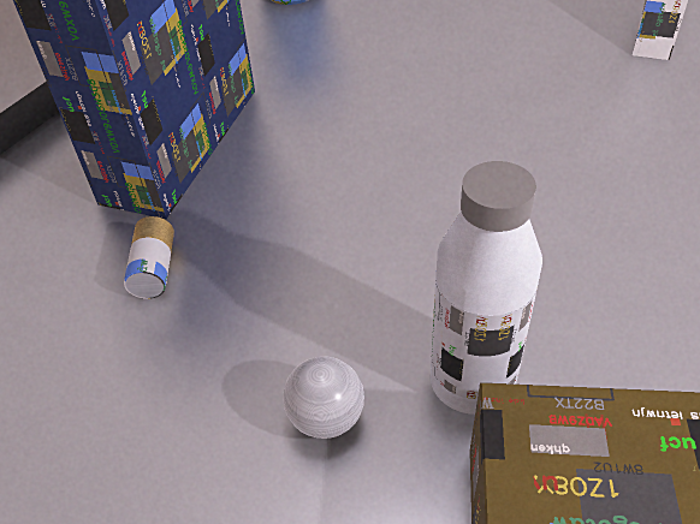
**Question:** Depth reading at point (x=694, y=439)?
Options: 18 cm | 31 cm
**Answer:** 31 cm

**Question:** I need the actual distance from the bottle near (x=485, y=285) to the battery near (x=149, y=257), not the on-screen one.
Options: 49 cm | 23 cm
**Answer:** 23 cm

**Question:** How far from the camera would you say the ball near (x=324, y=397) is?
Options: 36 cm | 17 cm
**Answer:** 36 cm

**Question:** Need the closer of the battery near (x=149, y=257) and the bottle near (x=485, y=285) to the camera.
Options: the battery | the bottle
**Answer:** the bottle

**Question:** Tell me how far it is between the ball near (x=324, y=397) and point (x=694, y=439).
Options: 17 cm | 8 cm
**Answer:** 17 cm

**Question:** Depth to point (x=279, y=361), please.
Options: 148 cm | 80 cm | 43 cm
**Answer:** 43 cm

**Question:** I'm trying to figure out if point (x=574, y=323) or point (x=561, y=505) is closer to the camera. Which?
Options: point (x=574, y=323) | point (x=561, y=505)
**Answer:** point (x=561, y=505)

